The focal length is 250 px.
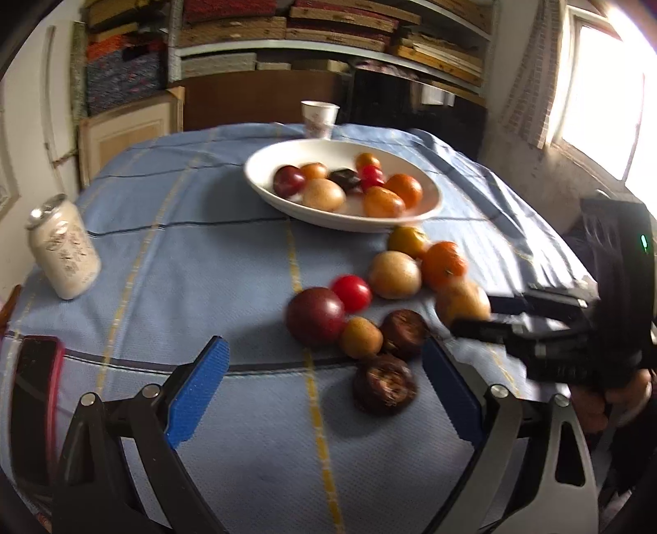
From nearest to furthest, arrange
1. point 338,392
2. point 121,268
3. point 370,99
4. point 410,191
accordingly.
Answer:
point 338,392
point 121,268
point 410,191
point 370,99

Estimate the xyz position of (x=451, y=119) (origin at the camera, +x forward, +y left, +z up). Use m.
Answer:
(1.206, -0.775, 0.928)

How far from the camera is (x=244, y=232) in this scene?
0.249 m

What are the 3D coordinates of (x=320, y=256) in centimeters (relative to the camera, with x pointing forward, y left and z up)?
(23.6, 0.4, 1.4)

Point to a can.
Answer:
(64, 247)

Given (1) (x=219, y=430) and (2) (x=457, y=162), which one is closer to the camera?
(1) (x=219, y=430)

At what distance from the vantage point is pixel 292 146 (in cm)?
36.5

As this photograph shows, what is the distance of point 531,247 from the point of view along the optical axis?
0.293 m

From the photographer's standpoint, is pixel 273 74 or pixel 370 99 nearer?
pixel 273 74

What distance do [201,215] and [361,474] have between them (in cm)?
28.8

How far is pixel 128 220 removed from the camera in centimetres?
24.4

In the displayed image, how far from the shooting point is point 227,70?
0.915 meters

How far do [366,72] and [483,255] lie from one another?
3.926 ft

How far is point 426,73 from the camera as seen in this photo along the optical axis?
1092 millimetres

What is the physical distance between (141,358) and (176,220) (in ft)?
0.557

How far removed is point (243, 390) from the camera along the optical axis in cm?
14.1

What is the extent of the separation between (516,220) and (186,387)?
1.669 ft

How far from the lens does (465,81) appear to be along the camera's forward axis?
1.108m
